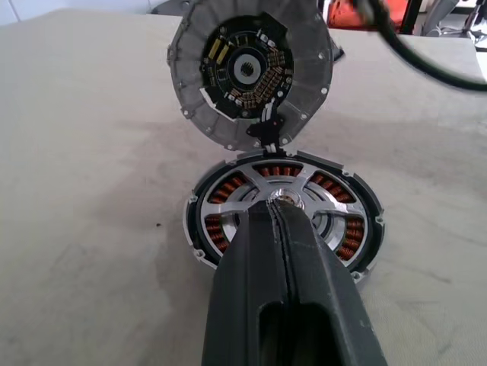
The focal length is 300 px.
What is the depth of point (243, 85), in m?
0.163
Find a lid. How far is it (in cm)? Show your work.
Pixel: (251, 61)
Edge pixels: (172, 75), (331, 75)
Span in pixels = 331 - 172 = 159 px
Actual span ≈ 8.2 cm
Distance = focal length * actual span / span in pixels = 300 * 8.2 / 159 = 15.5 cm
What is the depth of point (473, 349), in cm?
12.0
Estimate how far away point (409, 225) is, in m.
0.169
